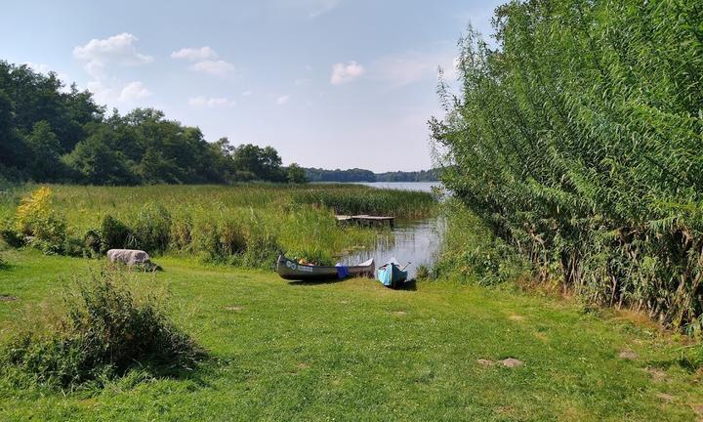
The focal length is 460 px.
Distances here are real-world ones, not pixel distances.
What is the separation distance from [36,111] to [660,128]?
72.1 m

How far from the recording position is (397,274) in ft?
34.1

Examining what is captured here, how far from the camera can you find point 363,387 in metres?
4.50

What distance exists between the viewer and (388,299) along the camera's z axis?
8.82m

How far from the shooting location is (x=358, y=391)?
14.4 ft

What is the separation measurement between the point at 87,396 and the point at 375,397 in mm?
2562

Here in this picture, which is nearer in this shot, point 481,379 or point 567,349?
point 481,379

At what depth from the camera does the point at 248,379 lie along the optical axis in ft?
15.0

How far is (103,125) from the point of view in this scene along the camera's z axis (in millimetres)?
66750

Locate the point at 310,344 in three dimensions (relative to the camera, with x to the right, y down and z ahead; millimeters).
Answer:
(-500, 1645, 5695)

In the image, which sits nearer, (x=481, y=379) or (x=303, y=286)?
(x=481, y=379)

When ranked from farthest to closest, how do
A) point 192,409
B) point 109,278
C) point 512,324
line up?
point 512,324 > point 109,278 > point 192,409

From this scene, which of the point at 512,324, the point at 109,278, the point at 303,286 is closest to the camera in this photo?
the point at 109,278

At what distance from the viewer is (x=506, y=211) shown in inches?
407

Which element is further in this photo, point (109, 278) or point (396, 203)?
point (396, 203)

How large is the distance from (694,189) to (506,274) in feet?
19.2

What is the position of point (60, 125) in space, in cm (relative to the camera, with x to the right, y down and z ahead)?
(-3925, -1150, 6212)

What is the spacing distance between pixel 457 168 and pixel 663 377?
7.06 m

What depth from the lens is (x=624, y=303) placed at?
7641mm

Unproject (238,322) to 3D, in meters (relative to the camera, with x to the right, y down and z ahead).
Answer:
(-1.60, 1.59, 6.55)

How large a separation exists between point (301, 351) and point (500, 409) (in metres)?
2.31

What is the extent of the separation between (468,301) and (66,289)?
6761mm

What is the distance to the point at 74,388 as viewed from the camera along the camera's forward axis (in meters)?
4.16
